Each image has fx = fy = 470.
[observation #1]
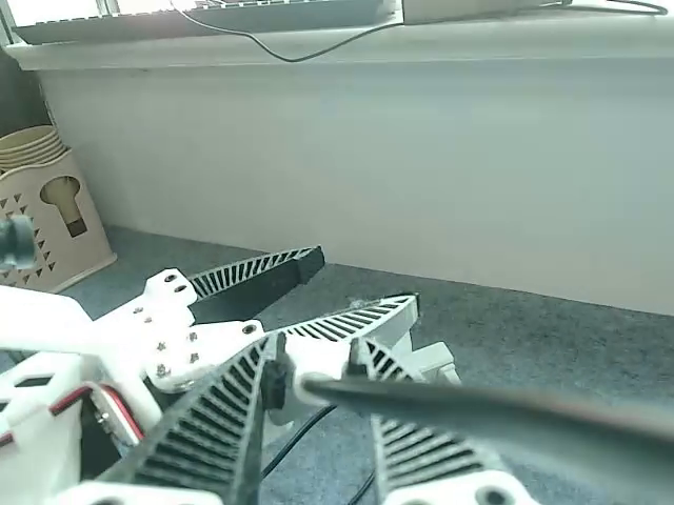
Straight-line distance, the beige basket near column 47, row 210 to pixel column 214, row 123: 21.6 centimetres.
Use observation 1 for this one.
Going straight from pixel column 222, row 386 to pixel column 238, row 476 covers 2.4 centimetres.
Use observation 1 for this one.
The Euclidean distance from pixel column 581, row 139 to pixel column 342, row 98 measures 22.5 centimetres.
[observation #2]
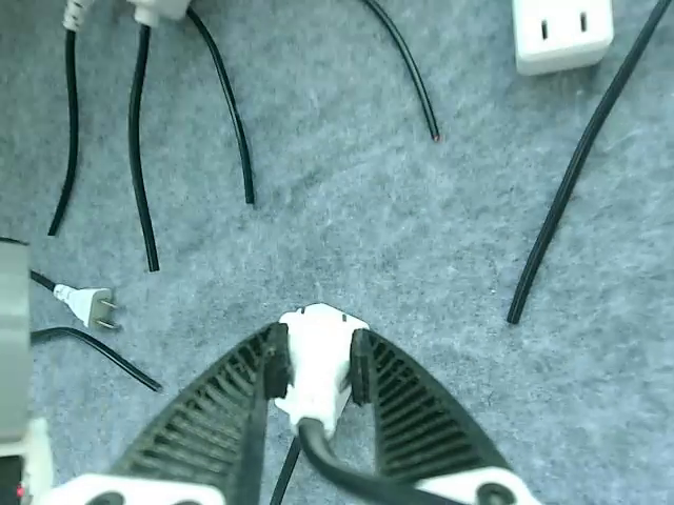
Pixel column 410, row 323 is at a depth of 20.2 centimetres.
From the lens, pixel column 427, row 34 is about 19.6 centimetres away.
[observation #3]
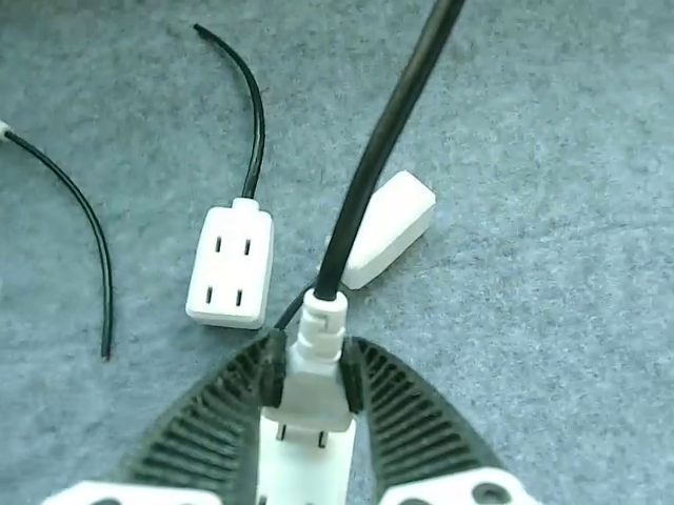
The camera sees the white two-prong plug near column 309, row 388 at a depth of 11.8 centimetres.
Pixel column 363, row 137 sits 24.3 centimetres from the camera.
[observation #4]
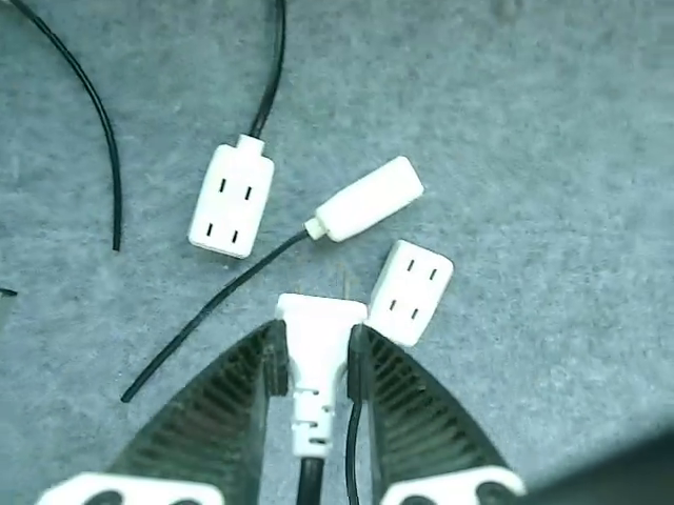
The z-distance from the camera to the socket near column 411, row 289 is 23.5 centimetres.
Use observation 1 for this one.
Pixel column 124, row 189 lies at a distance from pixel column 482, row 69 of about 49.7 centimetres.
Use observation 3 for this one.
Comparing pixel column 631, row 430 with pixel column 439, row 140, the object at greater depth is pixel column 439, row 140.
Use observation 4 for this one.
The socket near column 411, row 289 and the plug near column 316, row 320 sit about 11.0 centimetres from each other.
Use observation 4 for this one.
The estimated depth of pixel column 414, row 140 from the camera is 24.7 centimetres.
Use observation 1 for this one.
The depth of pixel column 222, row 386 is 10.1 centimetres.
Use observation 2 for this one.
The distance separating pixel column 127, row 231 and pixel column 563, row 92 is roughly 23.6 centimetres.
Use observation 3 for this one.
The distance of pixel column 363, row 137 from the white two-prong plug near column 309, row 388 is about 15.7 centimetres.
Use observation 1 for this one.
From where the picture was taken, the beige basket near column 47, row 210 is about 54.8 centimetres away.
